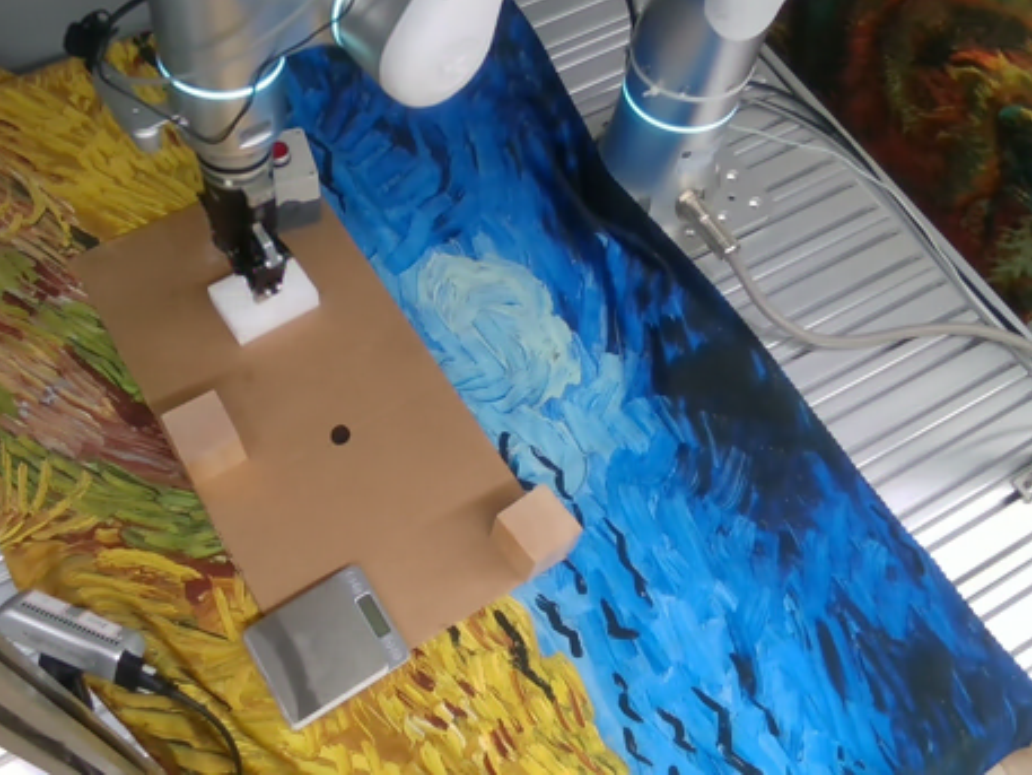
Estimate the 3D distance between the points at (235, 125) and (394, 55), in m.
0.162
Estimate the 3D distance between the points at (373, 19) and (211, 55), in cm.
12.6
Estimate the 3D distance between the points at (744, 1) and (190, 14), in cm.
49.5
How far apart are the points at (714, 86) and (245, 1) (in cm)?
50.9
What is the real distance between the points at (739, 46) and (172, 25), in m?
0.540
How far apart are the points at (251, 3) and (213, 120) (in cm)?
12.1
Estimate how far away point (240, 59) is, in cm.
78.8
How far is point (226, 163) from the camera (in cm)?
88.2
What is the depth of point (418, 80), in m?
0.765
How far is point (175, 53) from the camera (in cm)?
78.7
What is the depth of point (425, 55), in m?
0.750
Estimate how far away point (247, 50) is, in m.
0.785
